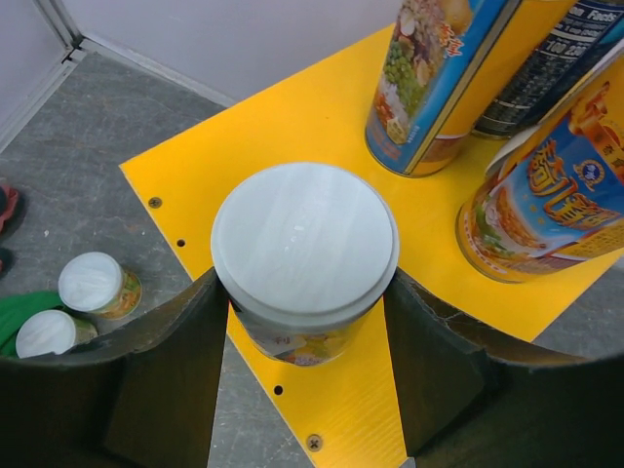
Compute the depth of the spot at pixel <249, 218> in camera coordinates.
12.7 cm

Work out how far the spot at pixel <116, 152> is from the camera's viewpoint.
62.9 cm

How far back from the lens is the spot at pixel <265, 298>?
11.9 cm

